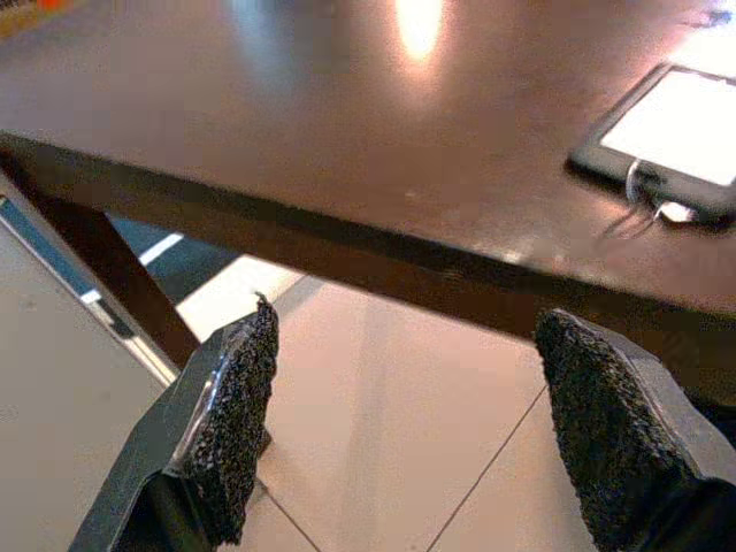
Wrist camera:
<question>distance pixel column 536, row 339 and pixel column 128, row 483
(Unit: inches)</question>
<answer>3.5 inches</answer>
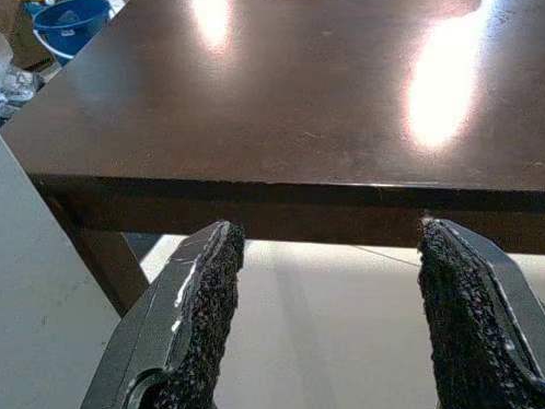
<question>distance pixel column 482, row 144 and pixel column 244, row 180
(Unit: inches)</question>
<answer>5.3 inches</answer>
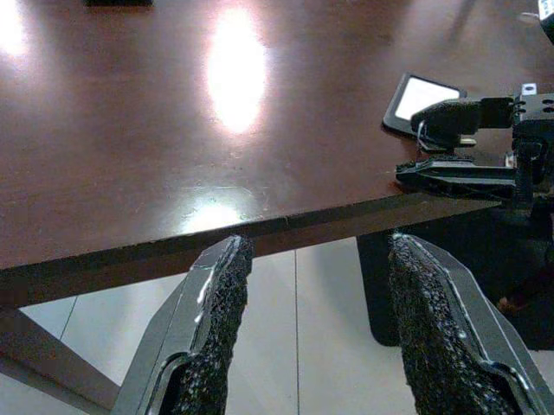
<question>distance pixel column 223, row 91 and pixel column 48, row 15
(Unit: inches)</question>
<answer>7.2 inches</answer>
